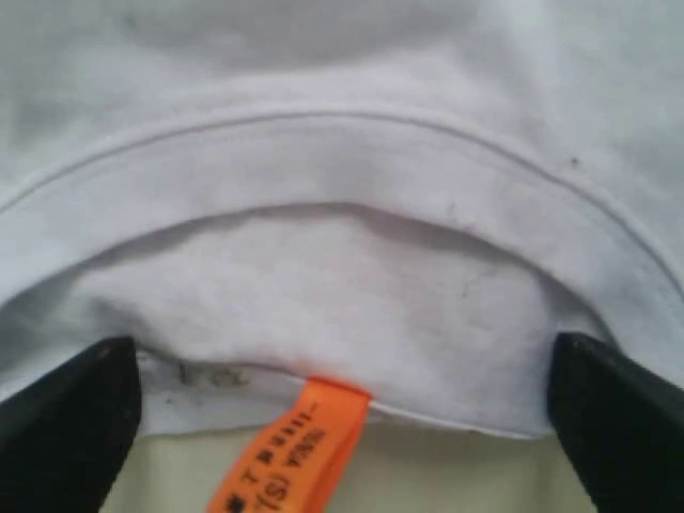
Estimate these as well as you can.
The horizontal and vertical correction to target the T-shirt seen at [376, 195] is 0.6 cm to the right and 4.1 cm up.
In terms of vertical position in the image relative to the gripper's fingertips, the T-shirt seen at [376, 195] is further up.
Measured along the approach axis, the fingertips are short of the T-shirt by 0.5 cm.
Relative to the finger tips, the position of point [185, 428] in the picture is lower.
